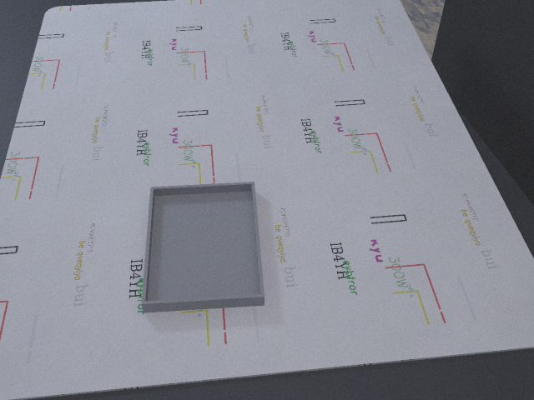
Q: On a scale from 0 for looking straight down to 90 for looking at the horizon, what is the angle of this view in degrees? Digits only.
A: 43
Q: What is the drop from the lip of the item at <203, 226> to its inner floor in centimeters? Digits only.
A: 0.8
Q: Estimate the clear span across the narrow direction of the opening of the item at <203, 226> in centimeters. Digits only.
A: 8.0
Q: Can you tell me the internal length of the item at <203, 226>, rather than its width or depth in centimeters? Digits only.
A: 10.9
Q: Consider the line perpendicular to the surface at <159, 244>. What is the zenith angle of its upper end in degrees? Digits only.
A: 0
